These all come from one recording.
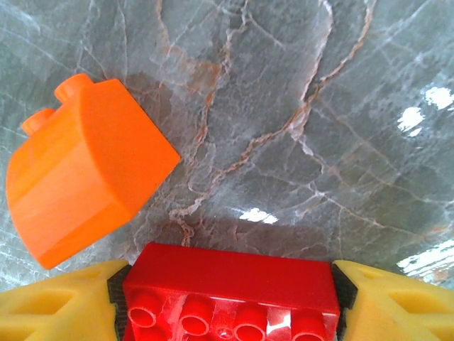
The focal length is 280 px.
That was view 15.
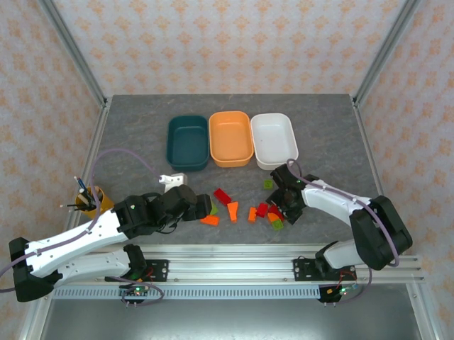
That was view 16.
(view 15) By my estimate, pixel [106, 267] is 8.1 cm from the camera.
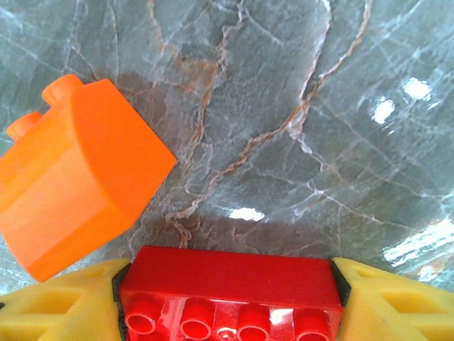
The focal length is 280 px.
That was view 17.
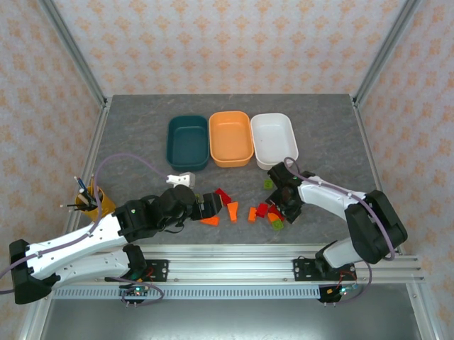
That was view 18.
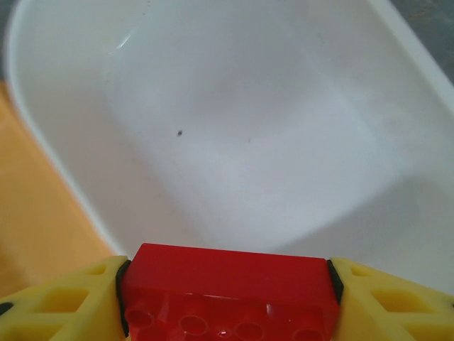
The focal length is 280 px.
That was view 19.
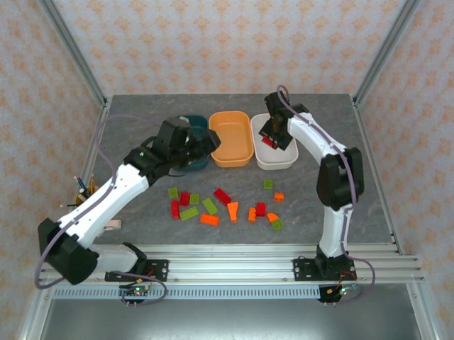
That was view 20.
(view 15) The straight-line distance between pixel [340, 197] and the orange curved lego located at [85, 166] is 6.6 cm.
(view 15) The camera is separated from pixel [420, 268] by 8.5 cm.
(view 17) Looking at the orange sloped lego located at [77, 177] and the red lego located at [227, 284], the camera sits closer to the orange sloped lego.
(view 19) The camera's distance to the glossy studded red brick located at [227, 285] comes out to 7.4 cm.
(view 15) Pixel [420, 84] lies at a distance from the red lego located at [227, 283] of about 7.2 cm.
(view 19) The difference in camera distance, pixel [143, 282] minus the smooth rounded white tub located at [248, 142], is -10.9 cm.
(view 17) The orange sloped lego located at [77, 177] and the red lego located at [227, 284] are 5.0 cm apart.
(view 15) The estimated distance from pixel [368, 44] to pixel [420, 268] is 6.9 cm.
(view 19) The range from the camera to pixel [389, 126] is 16.1 cm.
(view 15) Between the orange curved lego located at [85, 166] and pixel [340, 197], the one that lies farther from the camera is pixel [340, 197].
